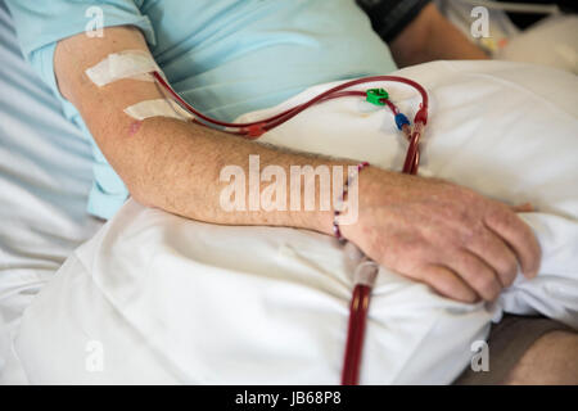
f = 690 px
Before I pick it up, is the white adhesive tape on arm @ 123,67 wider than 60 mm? No.
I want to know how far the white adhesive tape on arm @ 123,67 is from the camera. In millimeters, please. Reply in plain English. The camera is separated from the white adhesive tape on arm @ 123,67 by 698 mm.
